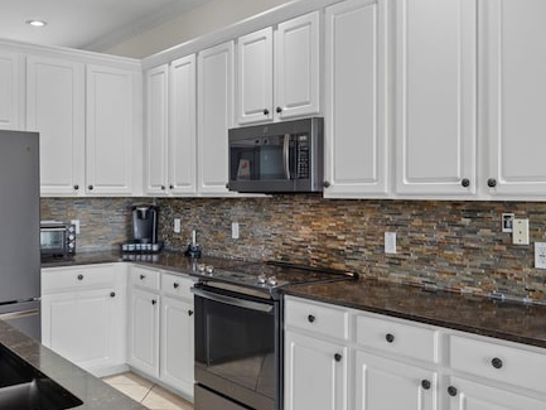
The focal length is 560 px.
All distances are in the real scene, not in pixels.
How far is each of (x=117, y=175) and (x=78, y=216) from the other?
51 centimetres

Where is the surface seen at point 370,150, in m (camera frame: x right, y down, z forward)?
(0.48, -0.27, 2.79)

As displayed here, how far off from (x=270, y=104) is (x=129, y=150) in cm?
167

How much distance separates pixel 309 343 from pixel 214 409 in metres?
0.90

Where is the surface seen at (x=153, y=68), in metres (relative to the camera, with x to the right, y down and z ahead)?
(-0.97, -1.10, 4.41)

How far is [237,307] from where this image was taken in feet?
9.82

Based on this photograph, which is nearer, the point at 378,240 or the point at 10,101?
the point at 378,240

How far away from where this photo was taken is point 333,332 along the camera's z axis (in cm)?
257

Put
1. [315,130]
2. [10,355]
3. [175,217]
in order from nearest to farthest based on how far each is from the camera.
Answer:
[10,355], [315,130], [175,217]

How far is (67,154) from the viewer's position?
13.7 ft

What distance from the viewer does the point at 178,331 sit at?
3.59 metres

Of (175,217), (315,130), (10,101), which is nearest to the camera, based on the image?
(315,130)

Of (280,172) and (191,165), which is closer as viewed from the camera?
(280,172)

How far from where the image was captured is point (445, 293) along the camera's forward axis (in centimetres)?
274

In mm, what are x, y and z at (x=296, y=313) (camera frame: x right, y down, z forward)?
(114, 530, 2751)

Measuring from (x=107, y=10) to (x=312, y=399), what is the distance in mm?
3574

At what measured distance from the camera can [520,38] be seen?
2.24 m

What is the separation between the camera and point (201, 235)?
4.40 m

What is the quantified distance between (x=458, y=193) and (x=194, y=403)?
2014mm

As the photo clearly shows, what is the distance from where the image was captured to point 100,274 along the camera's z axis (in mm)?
4045

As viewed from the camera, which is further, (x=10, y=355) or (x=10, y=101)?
(x=10, y=101)

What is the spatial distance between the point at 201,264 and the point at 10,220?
1.26m

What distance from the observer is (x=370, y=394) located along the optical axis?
2.44 m
